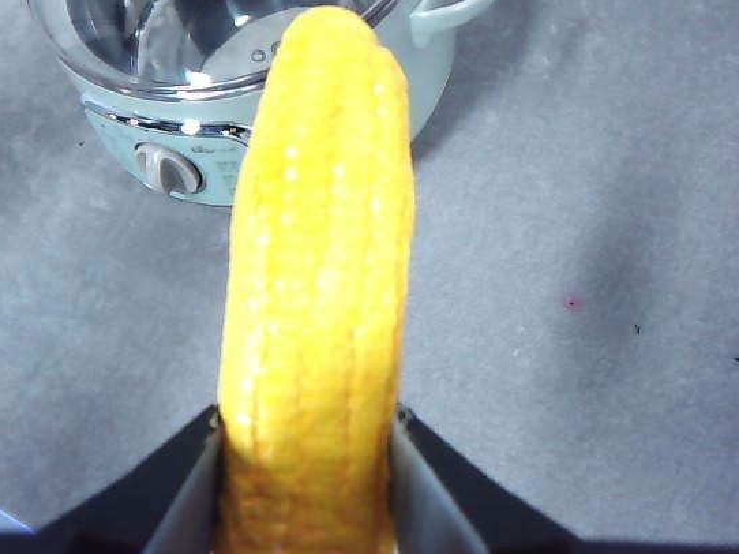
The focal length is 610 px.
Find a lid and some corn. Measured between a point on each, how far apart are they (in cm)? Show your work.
Lid: at (143, 36), depth ~ 41.9 cm
Corn: at (325, 193), depth ~ 11.1 cm
Offset in the image plane ~ 19.8 cm
Depth offset = 41.9 - 11.1 = 30.8 cm
Total distance = sqrt(offset in the image plane**2 + depth offset**2) = sqrt(19.8**2 + 30.8**2) = 36.6 cm
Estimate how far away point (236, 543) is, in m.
0.114
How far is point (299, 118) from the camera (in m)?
0.112
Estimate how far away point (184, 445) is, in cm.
11.1
